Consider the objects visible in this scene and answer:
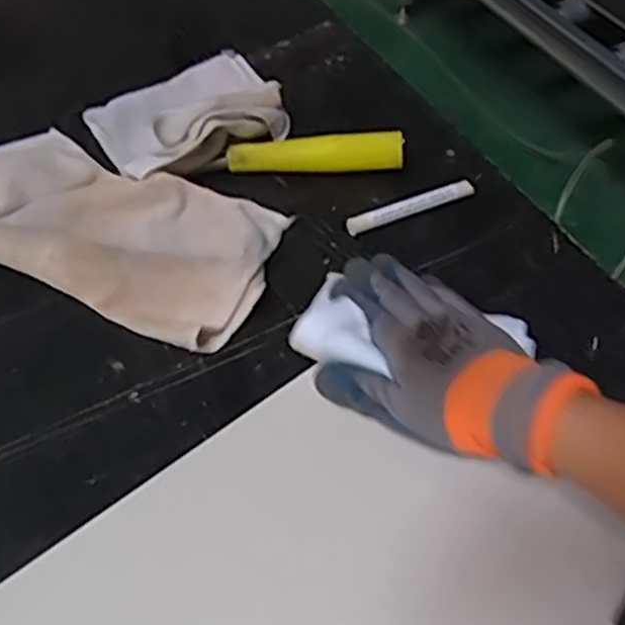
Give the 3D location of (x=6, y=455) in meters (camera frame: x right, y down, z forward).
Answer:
(-0.188, 0.089, 0.460)

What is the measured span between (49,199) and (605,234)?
1.403 m

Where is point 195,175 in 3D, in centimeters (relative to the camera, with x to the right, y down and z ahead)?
(-9.2, -10.9, 60.2)

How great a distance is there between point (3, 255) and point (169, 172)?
13.5 centimetres

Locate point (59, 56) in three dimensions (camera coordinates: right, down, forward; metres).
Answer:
(-0.244, -0.248, 0.749)

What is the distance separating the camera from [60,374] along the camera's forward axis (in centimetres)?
49.9

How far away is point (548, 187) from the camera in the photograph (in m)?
1.802

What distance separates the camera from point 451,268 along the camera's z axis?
549 mm

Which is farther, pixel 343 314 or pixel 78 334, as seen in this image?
pixel 78 334

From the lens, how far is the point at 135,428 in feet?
1.542

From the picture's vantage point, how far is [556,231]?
568mm

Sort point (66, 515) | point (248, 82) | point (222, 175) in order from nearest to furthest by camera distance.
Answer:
point (66, 515) → point (222, 175) → point (248, 82)

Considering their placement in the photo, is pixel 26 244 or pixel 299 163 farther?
pixel 299 163

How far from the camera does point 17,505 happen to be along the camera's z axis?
0.436 meters

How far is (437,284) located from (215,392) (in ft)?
0.543

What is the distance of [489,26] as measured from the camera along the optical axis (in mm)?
2090

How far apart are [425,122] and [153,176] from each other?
0.236m

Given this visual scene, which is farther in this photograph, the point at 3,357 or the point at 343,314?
the point at 3,357

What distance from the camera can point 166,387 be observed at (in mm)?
487

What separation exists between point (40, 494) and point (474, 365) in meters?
0.266

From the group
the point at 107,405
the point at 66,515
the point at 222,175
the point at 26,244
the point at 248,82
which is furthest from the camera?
the point at 248,82

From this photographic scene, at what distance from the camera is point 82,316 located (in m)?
0.524

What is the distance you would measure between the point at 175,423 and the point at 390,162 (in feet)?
0.891
